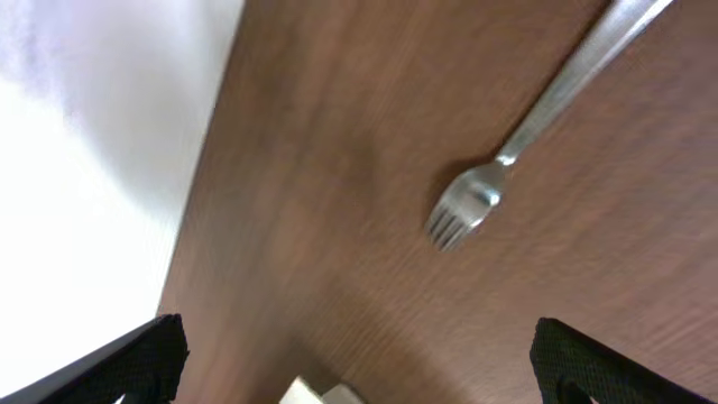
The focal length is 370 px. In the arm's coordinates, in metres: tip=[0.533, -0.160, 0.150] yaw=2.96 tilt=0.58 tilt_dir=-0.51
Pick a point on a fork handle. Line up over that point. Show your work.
Fork handle: pixel (626, 23)
Going straight down, the gripper lands at: (487, 209)
Gap right in the image ~ 0.053 m
Gap up in the image ~ 0.096 m
Image right, in the arm's axes = (cos(yaw), sin(yaw)) = (cos(2.96), sin(2.96)) = (-0.984, 0.181)
Image up, in the arm's axes = (-sin(yaw), cos(yaw)) = (-0.181, -0.984)
Move = gap right * image right + gap up * image up = 0.053 * (-0.984, 0.181) + 0.096 * (-0.181, -0.984) = (-0.070, -0.085) m
New position = tip + move = (0.533, -0.160) + (-0.070, -0.085) = (0.463, -0.245) m
Distance to move = sqrt((-0.070)**2 + (-0.085)**2) = 0.110 m
Lined up to begin with (within 0.02 m)? 0.110 >= 0.02, so no
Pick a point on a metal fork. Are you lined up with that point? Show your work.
Metal fork: pixel (469, 198)
Going straight down, the gripper lands at: (487, 209)
Gap right in the image ~ -0.011 m
Gap up in the image ~ 0.006 m
Image right, in the arm's axes = (cos(yaw), sin(yaw)) = (cos(2.96), sin(2.96)) = (-0.984, 0.181)
Image up, in the arm's axes = (-sin(yaw), cos(yaw)) = (-0.181, -0.984)
Move = gap right * image right + gap up * image up = -0.011 * (-0.984, 0.181) + 0.006 * (-0.181, -0.984) = (0.010, -0.008) m
New position = tip + move = (0.533, -0.160) + (0.010, -0.008) = (0.543, -0.168) m
Distance to move = sqrt(0.010**2 + (-0.008)**2) = 0.013 m
Lined up (within 0.02 m)? 0.013 < 0.02, so yes
